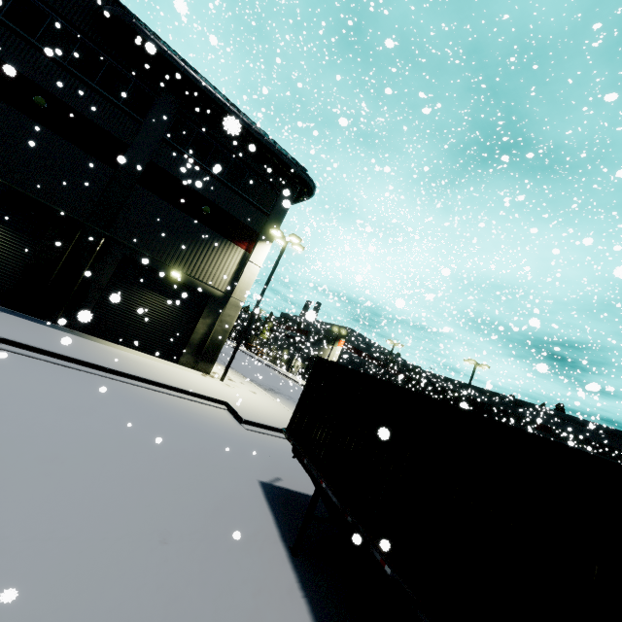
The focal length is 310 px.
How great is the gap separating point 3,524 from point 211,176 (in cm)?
1765

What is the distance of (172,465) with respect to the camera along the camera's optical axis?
23.3 feet

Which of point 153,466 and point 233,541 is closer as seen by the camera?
point 233,541

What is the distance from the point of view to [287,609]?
14.7ft

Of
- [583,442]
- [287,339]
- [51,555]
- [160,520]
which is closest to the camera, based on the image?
[51,555]

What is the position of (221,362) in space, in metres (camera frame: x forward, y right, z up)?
(27.41, -7.92, -4.58)

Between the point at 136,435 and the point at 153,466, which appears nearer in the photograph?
the point at 153,466

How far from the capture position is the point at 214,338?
1891 cm

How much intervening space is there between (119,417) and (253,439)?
15.3ft

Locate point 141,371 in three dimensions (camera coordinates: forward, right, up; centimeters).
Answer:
(1288, -703, -252)

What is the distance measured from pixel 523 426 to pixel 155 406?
53.8 metres

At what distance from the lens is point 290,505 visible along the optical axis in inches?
300

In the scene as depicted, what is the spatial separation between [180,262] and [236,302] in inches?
157

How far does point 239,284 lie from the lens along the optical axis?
1942 cm

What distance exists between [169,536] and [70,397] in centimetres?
557

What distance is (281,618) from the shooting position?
4293 millimetres

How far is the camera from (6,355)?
7547 millimetres

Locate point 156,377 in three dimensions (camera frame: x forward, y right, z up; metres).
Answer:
(13.05, -6.46, -2.79)

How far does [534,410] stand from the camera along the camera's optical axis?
46.2 m

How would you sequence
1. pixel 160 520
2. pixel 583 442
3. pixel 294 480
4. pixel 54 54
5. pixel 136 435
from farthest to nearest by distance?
pixel 583 442 → pixel 54 54 → pixel 294 480 → pixel 136 435 → pixel 160 520

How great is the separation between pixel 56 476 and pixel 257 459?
5516 mm

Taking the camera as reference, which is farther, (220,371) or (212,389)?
(220,371)

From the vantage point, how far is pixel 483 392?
52.4 m
